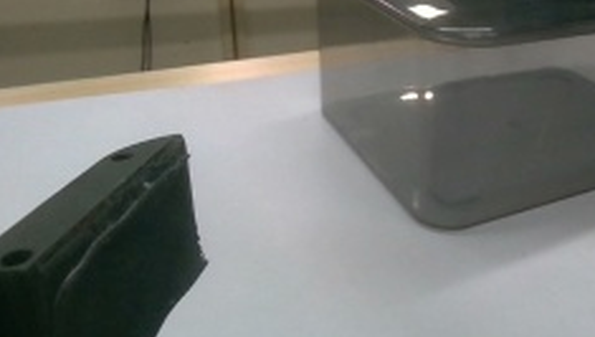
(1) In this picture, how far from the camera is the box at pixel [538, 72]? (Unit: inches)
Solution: 8.9in
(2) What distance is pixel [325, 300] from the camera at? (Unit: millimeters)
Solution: 229mm
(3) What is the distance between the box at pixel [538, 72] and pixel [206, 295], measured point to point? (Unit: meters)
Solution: 0.169m
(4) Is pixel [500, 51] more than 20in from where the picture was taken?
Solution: no
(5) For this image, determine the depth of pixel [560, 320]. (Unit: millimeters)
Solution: 209mm
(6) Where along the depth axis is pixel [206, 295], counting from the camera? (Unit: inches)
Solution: 9.4in
